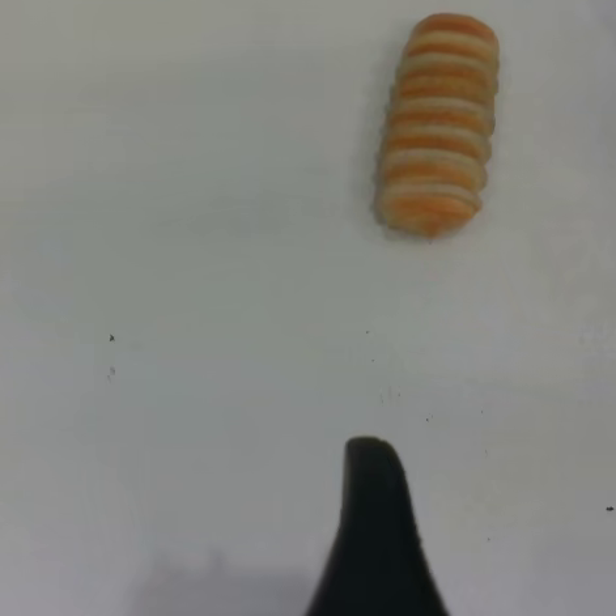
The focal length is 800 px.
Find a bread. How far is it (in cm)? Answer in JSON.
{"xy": [440, 122], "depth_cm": 48.0}
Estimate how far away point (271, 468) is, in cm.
45.5
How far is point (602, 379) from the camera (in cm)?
46.6
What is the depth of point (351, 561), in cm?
9.2
